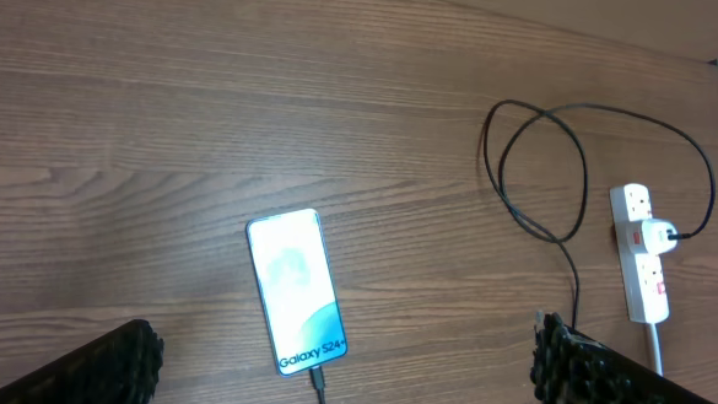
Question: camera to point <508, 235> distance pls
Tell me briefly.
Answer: Along the camera's viewing axis, point <508, 235> is 53.9 cm out.

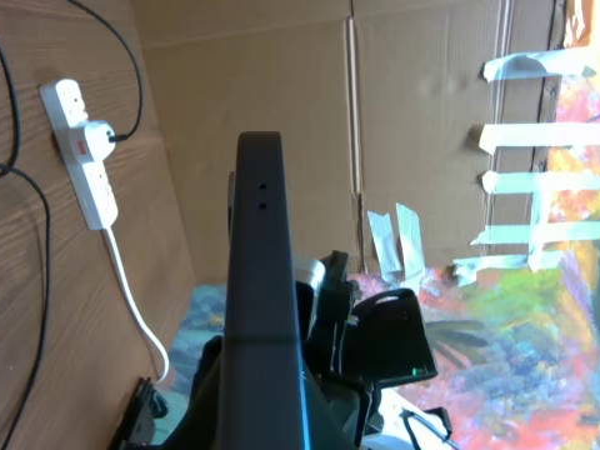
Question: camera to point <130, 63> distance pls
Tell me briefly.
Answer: Along the camera's viewing axis, point <130, 63> is 77.8 cm out.

